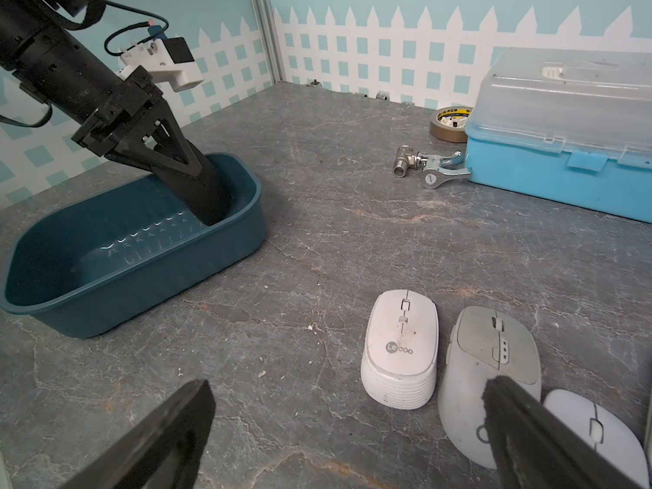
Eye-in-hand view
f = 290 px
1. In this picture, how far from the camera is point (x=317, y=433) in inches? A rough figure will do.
Roughly 9 in.
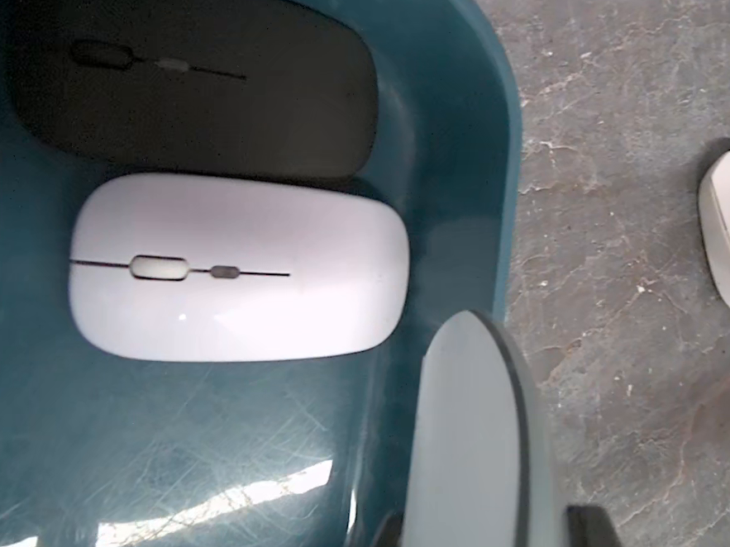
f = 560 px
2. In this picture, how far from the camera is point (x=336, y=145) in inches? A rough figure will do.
Roughly 8 in.
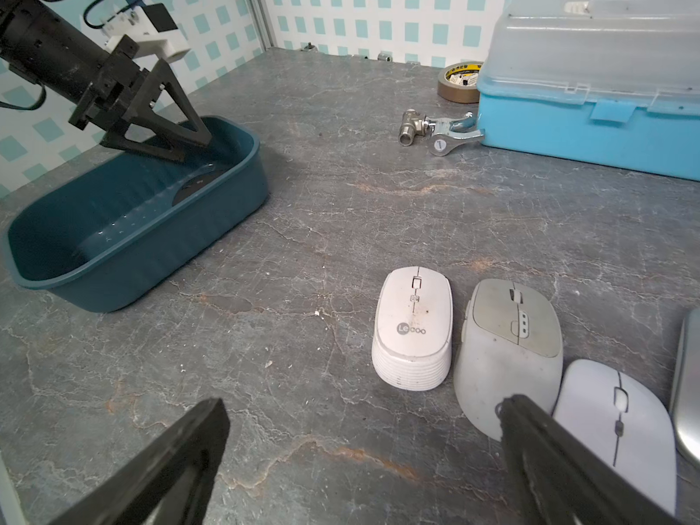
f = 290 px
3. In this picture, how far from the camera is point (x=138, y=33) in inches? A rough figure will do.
Roughly 12 in.
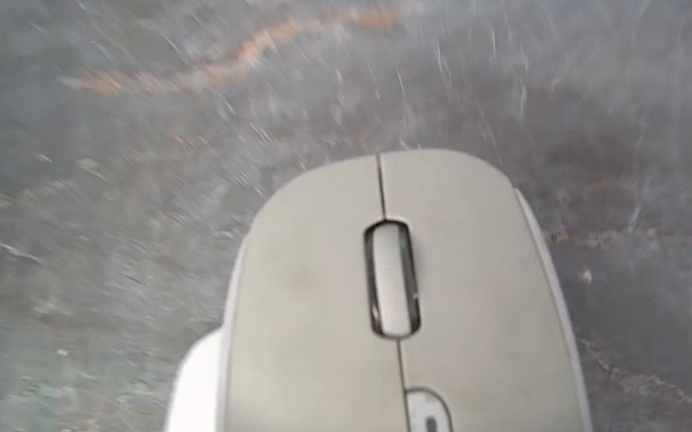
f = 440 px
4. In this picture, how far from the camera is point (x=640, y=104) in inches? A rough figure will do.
Roughly 6 in.
